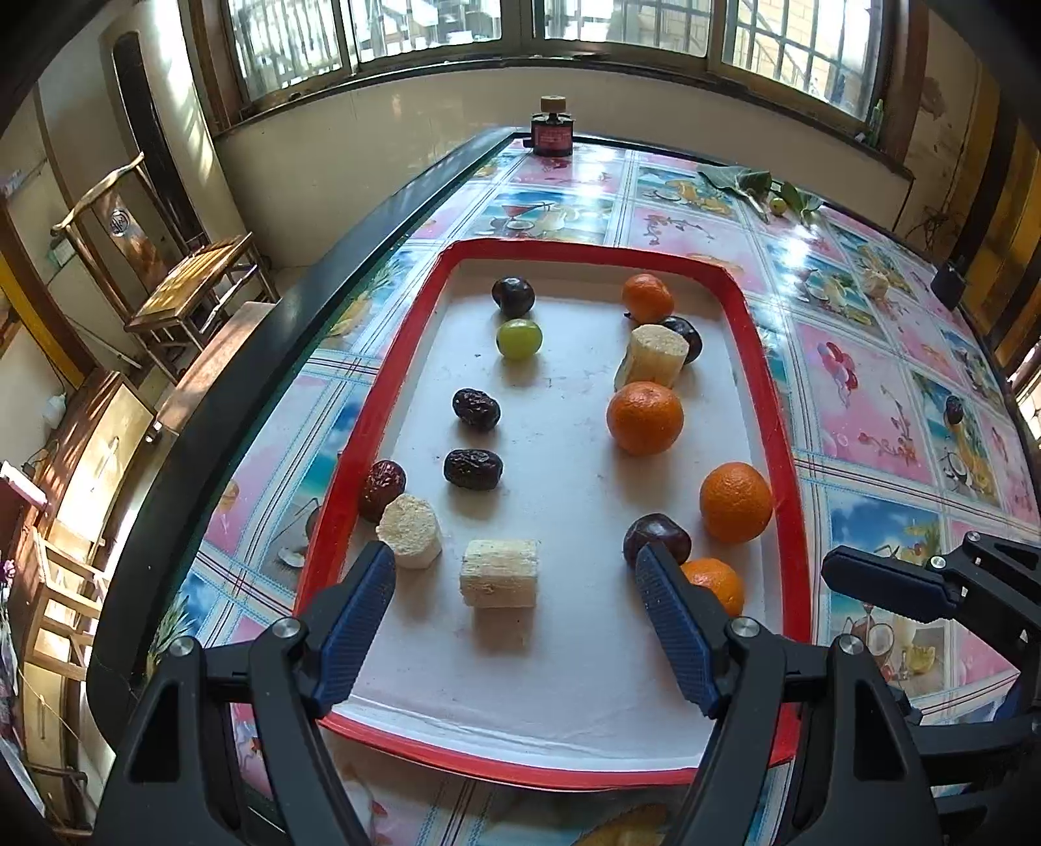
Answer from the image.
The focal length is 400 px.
Would a camera move just long enough to touch the small red bottle near (551, 127) be too short to touch the green grape near (518, 339)? Answer: no
With only the camera's flash as light, would the green grape near (518, 339) receive more flash light than the small red bottle near (551, 127)? Answer: yes
If the picture were mirrored top-to-bottom, would the small red bottle near (551, 127) then sit nearer the bottom edge than the green grape near (518, 339)? Answer: yes
